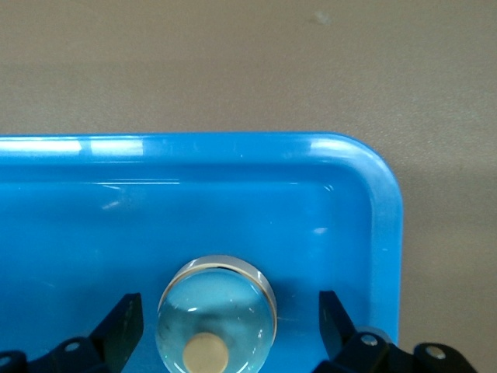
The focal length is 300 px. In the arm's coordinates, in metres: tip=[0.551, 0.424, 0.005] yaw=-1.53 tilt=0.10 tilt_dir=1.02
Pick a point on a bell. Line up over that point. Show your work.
Bell: at (216, 323)
Going straight down, the gripper lands at: (230, 297)
Error right in the image ≈ -0.003 m
Error up in the image ≈ 0.001 m
Image right, in the arm's axes = (cos(yaw), sin(yaw)) = (cos(-1.53), sin(-1.53)) = (0.041, -0.999)
Image up, in the arm's axes = (-sin(yaw), cos(yaw)) = (0.999, 0.041)
Move = error right * image right + error up * image up = -0.003 * (0.041, -0.999) + 0.001 * (0.999, 0.041) = (0.001, 0.003) m
New position = tip + move = (0.551, 0.424) + (0.001, 0.003) = (0.552, 0.427) m
Length of the move = sqrt(0.001^2 + 0.003^2) = 0.003 m
Lined up to begin with (within 0.02 m)? 0.003 < 0.02, so yes
